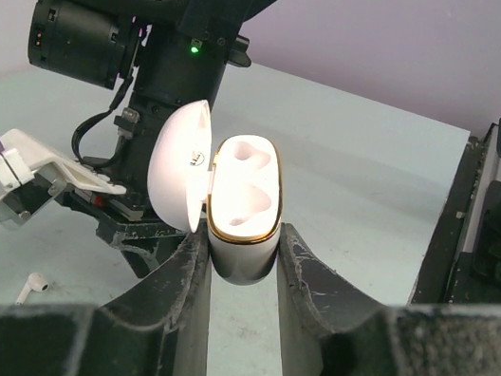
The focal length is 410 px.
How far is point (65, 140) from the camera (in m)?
0.541
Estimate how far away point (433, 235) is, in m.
0.468
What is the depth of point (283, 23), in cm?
82.4
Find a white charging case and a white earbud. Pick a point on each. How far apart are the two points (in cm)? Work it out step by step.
White charging case: pixel (236, 185), depth ≈ 12.7 cm
White earbud: pixel (35, 285), depth ≈ 33.9 cm
Gap across the image ≈ 19.7 cm
Depth gap = 33.9 − 12.7 = 21.2 cm
Total distance = √(gap across the image² + depth gap²) = √(19.7² + 21.2²) = 28.9 cm
